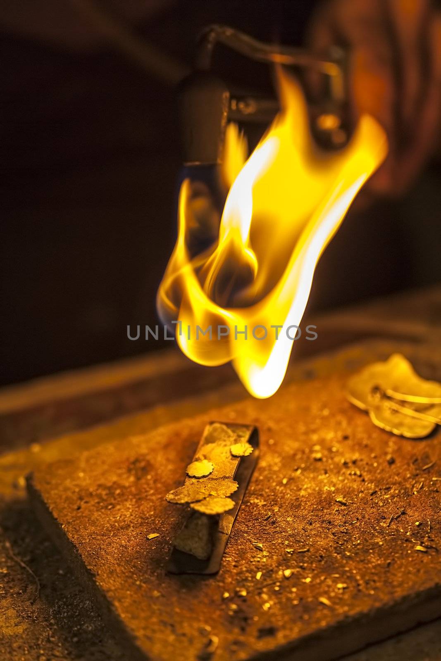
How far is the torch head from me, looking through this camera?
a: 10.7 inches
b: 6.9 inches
a: 10.7 inches
